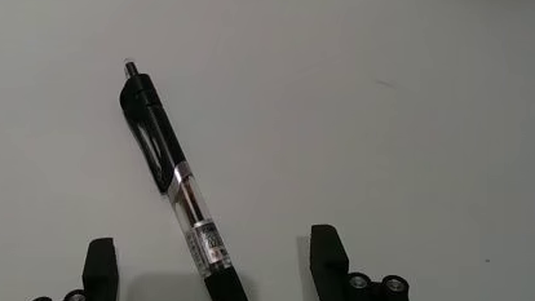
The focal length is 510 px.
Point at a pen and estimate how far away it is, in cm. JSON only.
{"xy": [142, 107], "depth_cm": 19.9}
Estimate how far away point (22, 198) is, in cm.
19.0
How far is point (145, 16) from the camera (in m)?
0.23
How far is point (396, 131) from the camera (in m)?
0.21
